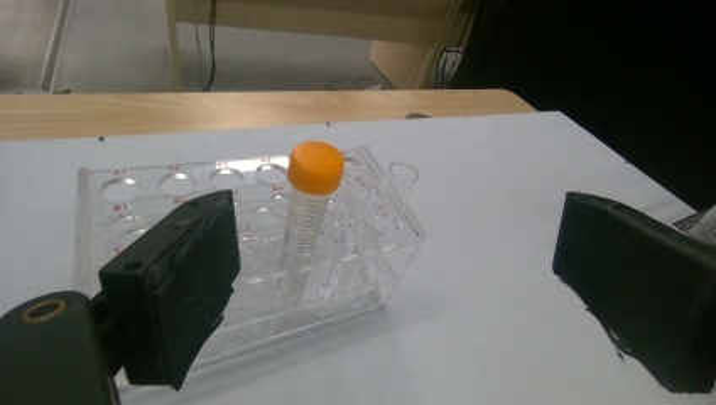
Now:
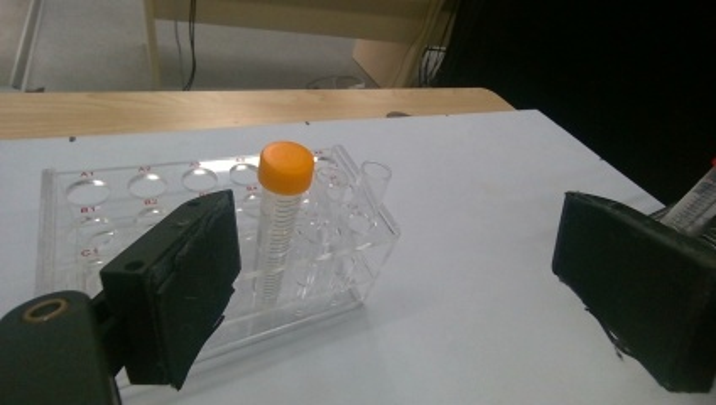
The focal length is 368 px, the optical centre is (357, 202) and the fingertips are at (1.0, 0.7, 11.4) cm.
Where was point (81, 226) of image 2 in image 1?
[114, 224]
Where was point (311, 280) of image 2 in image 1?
[335, 281]
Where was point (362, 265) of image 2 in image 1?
[385, 267]
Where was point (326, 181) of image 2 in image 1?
[352, 182]
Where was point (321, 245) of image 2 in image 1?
[346, 246]
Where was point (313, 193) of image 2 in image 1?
[339, 193]
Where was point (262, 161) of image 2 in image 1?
[292, 160]
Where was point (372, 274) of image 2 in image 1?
[395, 276]
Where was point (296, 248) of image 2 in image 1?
[321, 249]
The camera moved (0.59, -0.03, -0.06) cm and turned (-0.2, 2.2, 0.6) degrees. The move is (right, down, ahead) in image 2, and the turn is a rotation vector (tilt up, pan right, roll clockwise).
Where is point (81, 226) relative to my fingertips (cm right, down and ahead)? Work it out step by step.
Match in image 1: (114, 224)
Lens distortion: small, but there's too little parallax to triangulate reliably
Estimated depth ≈ 15.4 cm
Right of the camera ≈ -11.7 cm
Down from the camera ≈ 1.0 cm
From the fingertips = (right, down, depth) - fingertips = (-11.7, 1.0, 15.4) - (1.0, 0.7, 11.4) = (-12.7, 0.3, 4.0) cm
Is that point where the fingertips would close? no
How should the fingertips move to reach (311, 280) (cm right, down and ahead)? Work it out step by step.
Match in image 1: (335, 281)
Lens distortion: small
Corrected for the turn = (335, 281) rotated by (0.2, -2.2, -0.6) degrees = (322, 280)
Parallax in x = 322 - 311 = 11 px
Pixels from centre = 322 - 357 = -35 px
Depth = (focal length × move right - pixels from centre × move ahead) / parallax = (368 × 0.59 - (-35) × (-0.06)) / 11 = (217.12 - 2.1) / 11 = 215.02 / 11 = 19.5 cm
Right of the camera = (x - centre x) × depth / focal length = (311 - 357) × 19.5 / 368 = -2.4 cm
Down from the camera = (y - centre y) × depth / focal length = (280 - 202) × 19.5 / 368 = 4.1 cm
From the fingertips = (right, down, depth) - fingertips = (-2.4, 4.1, 19.5) - (1.0, 0.7, 11.4) = (-3.4, 3.4, 8.1) cm
Is that point where the fingertips would close? no
